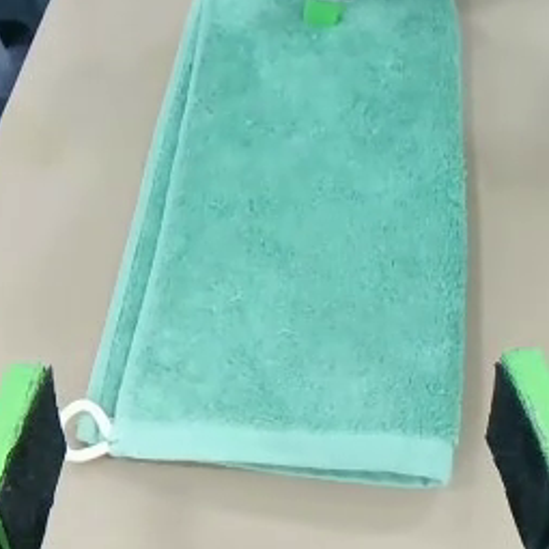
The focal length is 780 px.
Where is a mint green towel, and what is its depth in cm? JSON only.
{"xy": [285, 332], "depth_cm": 38.5}
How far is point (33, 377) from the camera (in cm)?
12.0
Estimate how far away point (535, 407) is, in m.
0.113
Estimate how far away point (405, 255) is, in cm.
40.4
